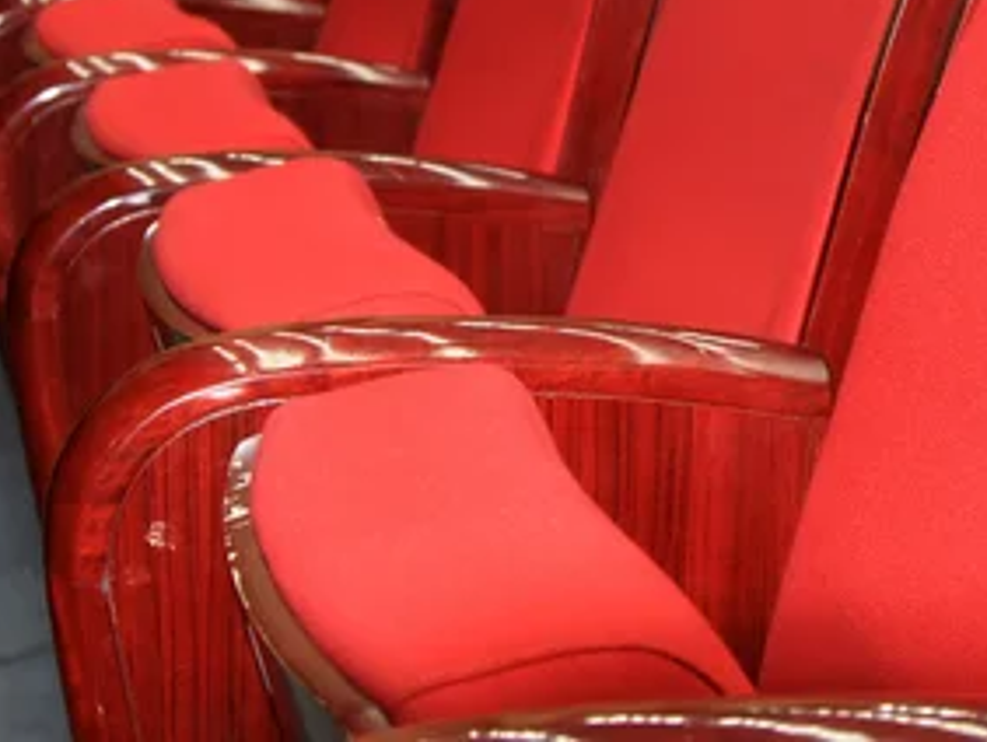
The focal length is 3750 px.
**The theater chair located at [460, 29] or the wooden armrest located at [124, 204]: which one is farther away from the camera?**
The theater chair is the more distant one.

